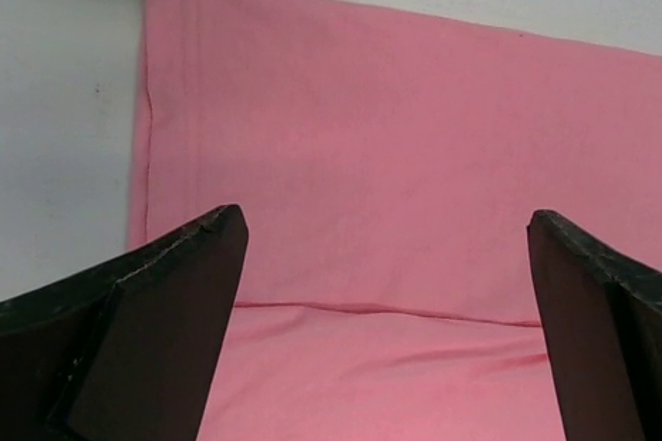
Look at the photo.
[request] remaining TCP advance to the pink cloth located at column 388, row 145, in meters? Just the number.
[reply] 0.113
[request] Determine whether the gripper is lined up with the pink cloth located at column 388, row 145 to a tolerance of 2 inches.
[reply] nope
